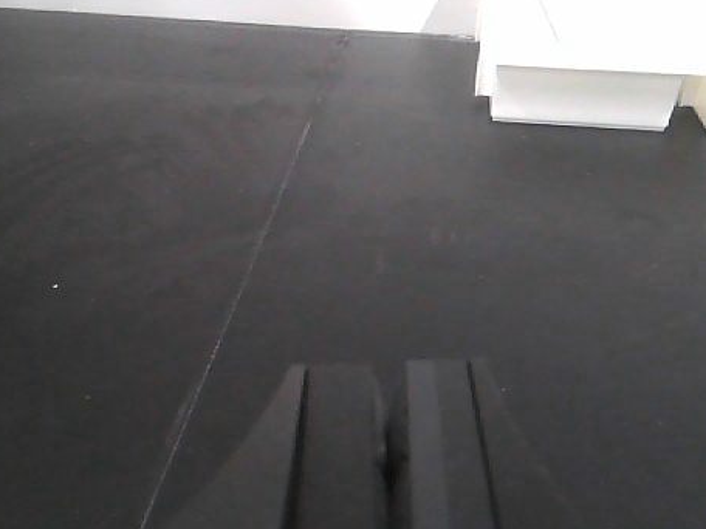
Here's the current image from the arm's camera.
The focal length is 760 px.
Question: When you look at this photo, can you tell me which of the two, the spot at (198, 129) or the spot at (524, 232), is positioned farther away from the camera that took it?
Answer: the spot at (198, 129)

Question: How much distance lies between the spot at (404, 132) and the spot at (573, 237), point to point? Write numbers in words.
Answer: one hundred sixty-six millimetres

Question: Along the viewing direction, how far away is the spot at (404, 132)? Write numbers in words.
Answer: five hundred fifty millimetres

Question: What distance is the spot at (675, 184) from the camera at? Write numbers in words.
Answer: four hundred eighty-eight millimetres

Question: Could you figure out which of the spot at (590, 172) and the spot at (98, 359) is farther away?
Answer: the spot at (590, 172)

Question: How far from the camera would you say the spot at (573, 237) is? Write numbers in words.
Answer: four hundred thirty-seven millimetres

